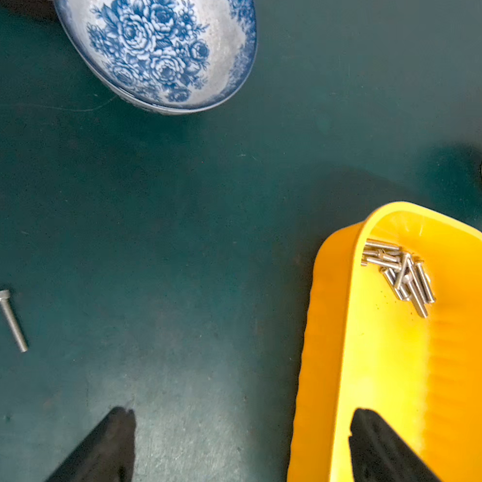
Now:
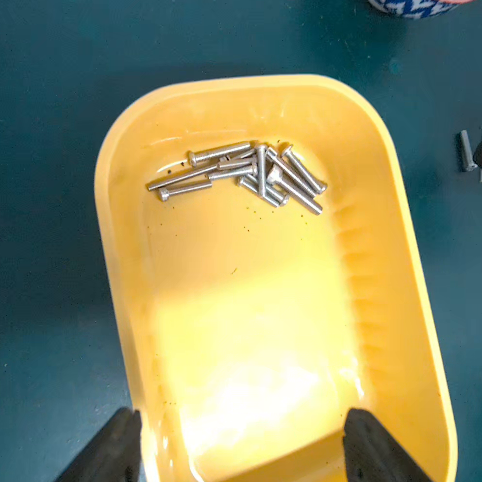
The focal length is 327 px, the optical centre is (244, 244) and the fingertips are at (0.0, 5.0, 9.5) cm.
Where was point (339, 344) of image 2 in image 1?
[408, 423]
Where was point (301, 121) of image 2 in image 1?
[434, 247]
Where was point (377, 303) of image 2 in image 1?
[453, 402]
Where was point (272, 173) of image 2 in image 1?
[407, 276]
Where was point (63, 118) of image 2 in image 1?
[292, 176]
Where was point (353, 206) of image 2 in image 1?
[453, 323]
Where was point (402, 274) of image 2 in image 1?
out of view
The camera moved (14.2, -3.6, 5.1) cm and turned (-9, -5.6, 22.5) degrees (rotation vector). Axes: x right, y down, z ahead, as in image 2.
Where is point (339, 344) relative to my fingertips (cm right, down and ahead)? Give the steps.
Same point in image 1: (408, 423)
Lens distortion: small
Without the rotation = (408, 423) rotated by (9, 5.6, -22.5) degrees = (487, 290)
Parallax in x = 487 − 339 = 148 px
Pixels from centre = 487 − 244 = 243 px
Depth = (focal length × move right − pixels from centre × move ahead) / parallax = (327 × 14.2 − 243 × 5.1) / 148 = (4643.4 − 1239.3) / 148 = 3404.1 / 148 = 23.0 cm
Right of the camera ≈ 6.7 cm
Down from the camera ≈ 6.6 cm
From the fingertips = (right, down, depth) − fingertips = (6.7, 6.6, 23.0) − (0.0, 5.0, 9.5) = (6.7, 1.6, 13.5) cm
Is that point where the fingertips would close? no
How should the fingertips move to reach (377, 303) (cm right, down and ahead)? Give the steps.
Same point in image 1: (453, 402)
Lens distortion: small
Without the rotation = (453, 402) rotated by (9, 5.6, -22.5) degrees = (528, 255)
Parallax in x = 528 − 377 = 151 px
Pixels from centre = 528 − 244 = 284 px
Depth = (focal length × move right − pixels from centre × move ahead) / parallax = (327 × 14.2 − 284 × 5.1) / 151 = (4643.4 − 1448.4) / 151 = 3195 / 151 = 21.2 cm
Right of the camera ≈ 8.7 cm
Down from the camera ≈ 3.6 cm
From the fingertips = (right, down, depth) − fingertips = (8.7, 3.6, 21.2) − (0.0, 5.0, 9.5) = (8.7, -1.4, 11.7) cm
Is that point where the fingertips would close? no
